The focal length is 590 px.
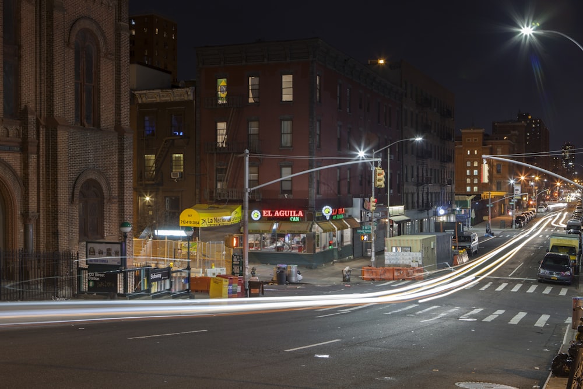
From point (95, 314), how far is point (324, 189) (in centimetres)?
2808

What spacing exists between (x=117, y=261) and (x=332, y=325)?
9809 mm

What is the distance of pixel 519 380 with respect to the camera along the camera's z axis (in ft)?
41.5

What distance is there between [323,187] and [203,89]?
1252 cm

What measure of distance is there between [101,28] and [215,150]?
20436 mm

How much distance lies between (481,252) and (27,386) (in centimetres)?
5627

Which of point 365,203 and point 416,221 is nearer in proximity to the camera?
point 365,203

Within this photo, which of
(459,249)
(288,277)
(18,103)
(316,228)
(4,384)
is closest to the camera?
(4,384)

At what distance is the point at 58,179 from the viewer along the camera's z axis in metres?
24.3

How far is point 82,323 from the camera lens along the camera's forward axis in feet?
62.5

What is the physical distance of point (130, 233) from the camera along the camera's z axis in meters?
28.7

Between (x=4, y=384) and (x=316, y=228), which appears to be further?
(x=316, y=228)

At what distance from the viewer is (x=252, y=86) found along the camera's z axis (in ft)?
153

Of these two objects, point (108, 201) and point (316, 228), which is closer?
point (108, 201)

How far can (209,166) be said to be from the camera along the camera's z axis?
47406mm

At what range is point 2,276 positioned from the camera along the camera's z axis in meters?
22.1

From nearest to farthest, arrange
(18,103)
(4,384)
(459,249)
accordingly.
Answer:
(4,384) → (18,103) → (459,249)

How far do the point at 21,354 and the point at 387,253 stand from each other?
106 feet

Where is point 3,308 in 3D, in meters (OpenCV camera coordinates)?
(-9.71, 3.86, 19.81)

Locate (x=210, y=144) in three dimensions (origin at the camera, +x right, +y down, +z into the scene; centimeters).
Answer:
(-654, -403, 4719)

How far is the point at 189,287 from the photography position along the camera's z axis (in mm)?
29250

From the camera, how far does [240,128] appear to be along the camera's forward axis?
46.8 metres

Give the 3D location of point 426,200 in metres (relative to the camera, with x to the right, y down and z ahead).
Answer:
(17.39, 0.75, 75.62)
